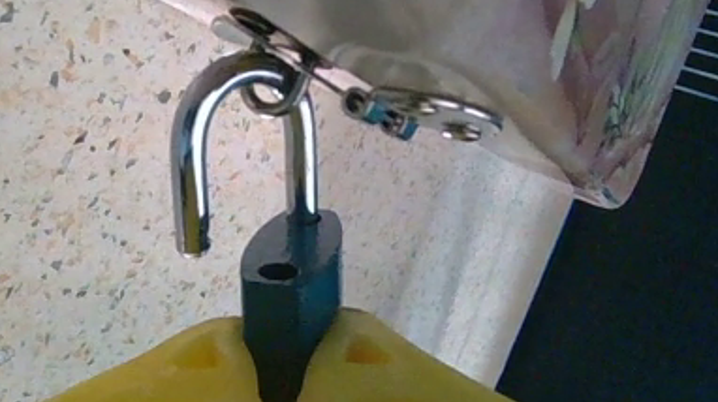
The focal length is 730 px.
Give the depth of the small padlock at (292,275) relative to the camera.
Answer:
0.084 meters
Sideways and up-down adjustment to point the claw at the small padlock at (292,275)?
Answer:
0.001 meters to the right, 0.016 meters up
